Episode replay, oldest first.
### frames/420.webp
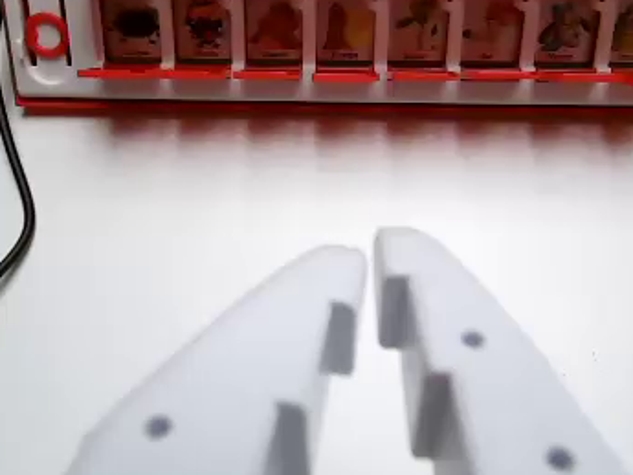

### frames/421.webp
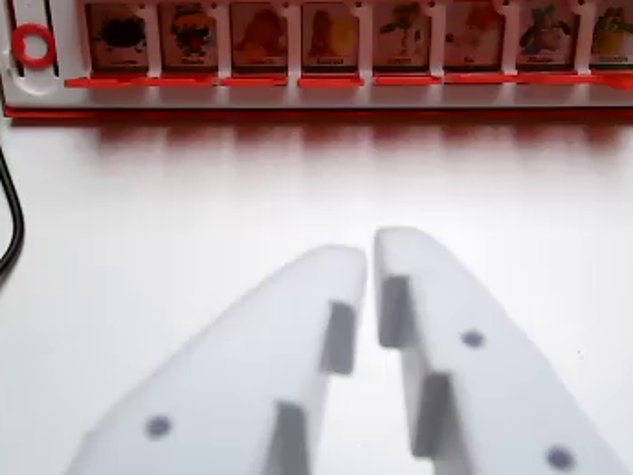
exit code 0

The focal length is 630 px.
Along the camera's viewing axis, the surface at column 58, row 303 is 25.3 centimetres out.
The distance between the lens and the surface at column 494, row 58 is 27.7 centimetres.
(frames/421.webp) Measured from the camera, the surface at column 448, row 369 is 7.3 centimetres away.
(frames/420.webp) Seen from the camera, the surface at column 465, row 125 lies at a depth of 28.4 centimetres.
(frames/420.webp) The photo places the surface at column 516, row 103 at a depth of 27.9 centimetres.
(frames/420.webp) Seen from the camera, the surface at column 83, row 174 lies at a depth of 27.3 centimetres.
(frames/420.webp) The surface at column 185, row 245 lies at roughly 26.0 centimetres from the camera.
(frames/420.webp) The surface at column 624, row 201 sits 26.9 centimetres from the camera.
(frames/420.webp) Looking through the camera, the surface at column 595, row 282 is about 25.4 centimetres away.
